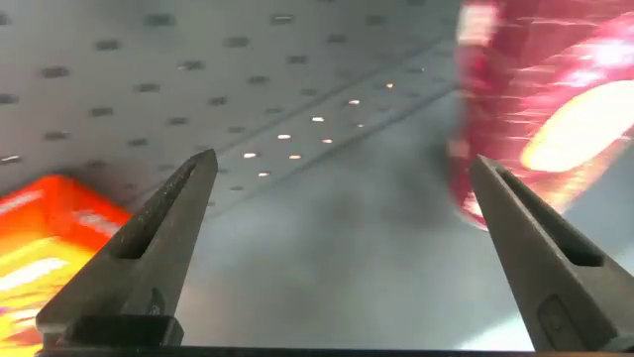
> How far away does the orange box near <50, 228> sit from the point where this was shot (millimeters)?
Roughly 147 millimeters
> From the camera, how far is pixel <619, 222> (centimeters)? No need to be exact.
Roughly 20 centimeters
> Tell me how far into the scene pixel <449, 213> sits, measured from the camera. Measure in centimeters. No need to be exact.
Roughly 22 centimeters
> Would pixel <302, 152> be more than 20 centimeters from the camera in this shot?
Yes
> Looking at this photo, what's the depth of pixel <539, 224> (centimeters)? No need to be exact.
Roughly 9 centimeters
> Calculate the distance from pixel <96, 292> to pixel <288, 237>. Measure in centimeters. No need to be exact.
Roughly 17 centimeters
